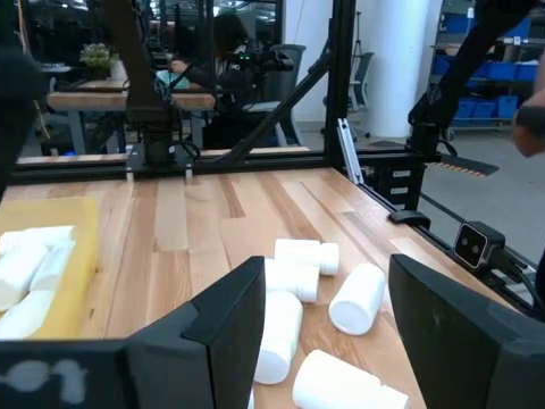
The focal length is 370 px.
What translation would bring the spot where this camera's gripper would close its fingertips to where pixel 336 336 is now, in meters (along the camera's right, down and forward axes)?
(0.041, 0.100, 0.221)

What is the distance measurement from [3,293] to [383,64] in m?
3.64

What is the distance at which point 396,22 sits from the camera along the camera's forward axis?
3.30 m

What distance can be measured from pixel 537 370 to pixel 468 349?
0.02 metres

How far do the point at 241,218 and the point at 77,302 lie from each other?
0.884ft

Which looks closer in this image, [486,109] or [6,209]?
[6,209]

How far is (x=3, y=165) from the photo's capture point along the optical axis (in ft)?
0.82

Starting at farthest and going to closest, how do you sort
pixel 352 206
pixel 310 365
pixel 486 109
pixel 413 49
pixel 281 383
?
pixel 486 109 > pixel 413 49 > pixel 352 206 > pixel 281 383 > pixel 310 365

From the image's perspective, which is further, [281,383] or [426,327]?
[281,383]

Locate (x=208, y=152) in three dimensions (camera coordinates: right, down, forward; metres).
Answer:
(-0.138, -0.112, 0.811)

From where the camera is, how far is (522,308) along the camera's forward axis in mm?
364

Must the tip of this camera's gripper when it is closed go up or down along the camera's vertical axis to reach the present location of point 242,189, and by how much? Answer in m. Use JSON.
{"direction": "up", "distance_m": 0.048}

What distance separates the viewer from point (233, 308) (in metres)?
0.07

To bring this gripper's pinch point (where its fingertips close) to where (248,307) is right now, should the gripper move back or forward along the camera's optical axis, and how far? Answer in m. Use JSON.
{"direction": "back", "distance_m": 0.025}

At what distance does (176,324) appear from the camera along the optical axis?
0.07 metres

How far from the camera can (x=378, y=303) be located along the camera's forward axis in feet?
1.11

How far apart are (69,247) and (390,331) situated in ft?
1.13

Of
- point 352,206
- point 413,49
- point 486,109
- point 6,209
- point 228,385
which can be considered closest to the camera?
point 228,385

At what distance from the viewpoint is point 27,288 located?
0.36m

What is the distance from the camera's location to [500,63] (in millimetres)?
3608

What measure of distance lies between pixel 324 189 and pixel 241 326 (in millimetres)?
622

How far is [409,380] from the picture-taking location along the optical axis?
28.2cm

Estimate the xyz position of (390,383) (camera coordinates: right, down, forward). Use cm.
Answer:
(9.2, 14.1, 28.1)

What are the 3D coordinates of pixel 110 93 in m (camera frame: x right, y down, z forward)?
(-0.867, -0.595, 2.037)

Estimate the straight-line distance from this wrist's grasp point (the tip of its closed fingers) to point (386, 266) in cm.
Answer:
35.6

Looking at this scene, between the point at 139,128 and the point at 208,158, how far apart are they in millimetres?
143

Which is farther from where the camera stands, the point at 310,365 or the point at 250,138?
the point at 250,138
